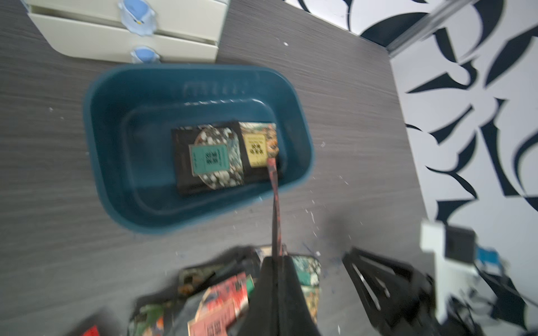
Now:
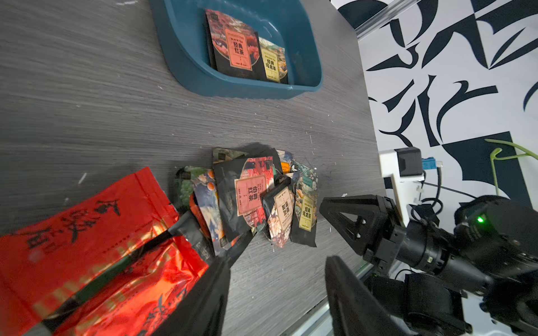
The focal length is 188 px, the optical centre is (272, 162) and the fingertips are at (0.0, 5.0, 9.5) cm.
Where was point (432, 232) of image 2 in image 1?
out of view
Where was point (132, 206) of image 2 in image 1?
out of view
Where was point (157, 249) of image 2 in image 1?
out of view
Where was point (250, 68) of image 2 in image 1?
[227, 170]
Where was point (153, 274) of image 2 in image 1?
out of view
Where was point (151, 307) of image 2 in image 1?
out of view
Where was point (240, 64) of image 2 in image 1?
[213, 174]
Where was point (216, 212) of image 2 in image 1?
out of view
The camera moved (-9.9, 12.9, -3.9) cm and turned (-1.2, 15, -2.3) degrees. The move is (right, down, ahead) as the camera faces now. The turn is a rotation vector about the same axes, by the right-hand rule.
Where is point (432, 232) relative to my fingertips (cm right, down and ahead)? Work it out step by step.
Match in image 1: out of view, so can't triangulate
Depth ≈ 23.3 cm
Right of the camera ≈ 19.9 cm
Down from the camera ≈ 8.2 cm
Offset = (right, down, depth) - fingertips = (19.9, 8.2, 23.3) - (0.0, 5.0, 9.5) = (19.9, 3.2, 13.8) cm
Is that point where the fingertips would close? no
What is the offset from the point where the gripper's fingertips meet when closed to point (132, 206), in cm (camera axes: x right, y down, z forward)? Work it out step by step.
Match in image 1: out of view, so can't triangulate
Depth ≈ 15.4 cm
Right of the camera ≈ -11.4 cm
Down from the camera ≈ 3.4 cm
Offset = (right, down, depth) - fingertips = (-11.4, 3.4, 15.4) - (0.0, 5.0, 9.5) = (-11.4, -1.6, 5.9) cm
Is that point where the fingertips would close? no
